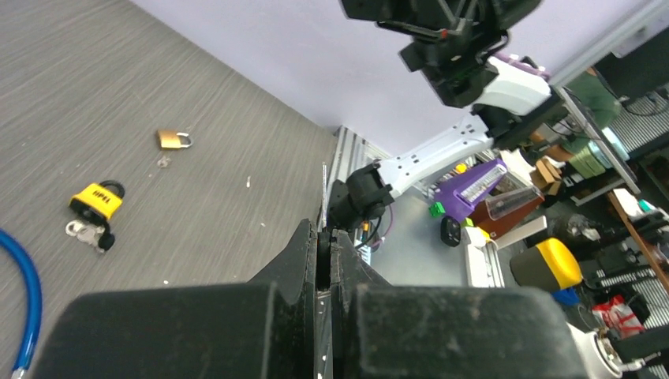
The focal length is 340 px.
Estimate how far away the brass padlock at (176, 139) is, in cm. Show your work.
True size ≈ 5.5 cm
Edge pixels: (158, 139), (191, 139)
Size in pixels = 191 - 158 = 33 px
Depth = focal length · true size / size in pixels = 340 · 5.5 / 33 = 56.7 cm
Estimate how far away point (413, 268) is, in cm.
76.9
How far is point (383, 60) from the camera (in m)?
0.780
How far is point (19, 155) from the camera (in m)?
0.439
